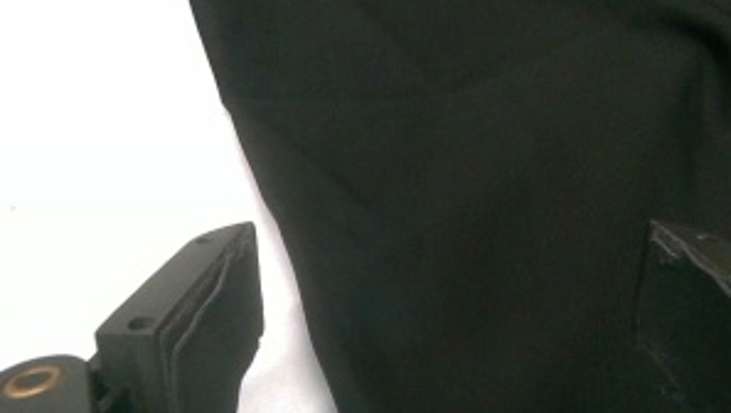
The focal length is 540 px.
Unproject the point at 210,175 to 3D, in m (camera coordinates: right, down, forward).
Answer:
(-0.041, -0.008, 0.146)

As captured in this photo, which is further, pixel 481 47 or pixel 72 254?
pixel 481 47

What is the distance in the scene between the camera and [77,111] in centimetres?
15.0

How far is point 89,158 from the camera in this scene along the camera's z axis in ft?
0.478

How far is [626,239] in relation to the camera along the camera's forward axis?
0.149 meters

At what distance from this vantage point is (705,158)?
16.0cm

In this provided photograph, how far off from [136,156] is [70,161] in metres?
0.017

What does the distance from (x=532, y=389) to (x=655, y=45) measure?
122 mm

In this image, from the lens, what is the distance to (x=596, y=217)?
0.492 feet

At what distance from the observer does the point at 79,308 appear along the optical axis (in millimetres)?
132

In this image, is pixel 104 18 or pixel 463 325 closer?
pixel 463 325

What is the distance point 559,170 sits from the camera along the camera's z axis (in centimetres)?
15.4

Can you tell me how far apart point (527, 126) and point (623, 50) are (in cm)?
4.7

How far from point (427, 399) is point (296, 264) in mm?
47

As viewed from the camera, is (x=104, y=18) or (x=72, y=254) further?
(x=104, y=18)

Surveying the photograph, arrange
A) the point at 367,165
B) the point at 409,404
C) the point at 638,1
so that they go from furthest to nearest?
the point at 638,1, the point at 367,165, the point at 409,404

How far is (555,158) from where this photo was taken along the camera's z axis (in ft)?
0.510

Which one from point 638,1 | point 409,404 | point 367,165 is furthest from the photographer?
point 638,1

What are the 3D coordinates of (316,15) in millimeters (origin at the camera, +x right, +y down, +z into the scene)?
(-15, -59, 168)

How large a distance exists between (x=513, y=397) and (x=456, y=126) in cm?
7.7

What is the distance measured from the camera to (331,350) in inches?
5.18

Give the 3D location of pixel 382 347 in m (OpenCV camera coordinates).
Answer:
(0.004, 0.036, 0.133)
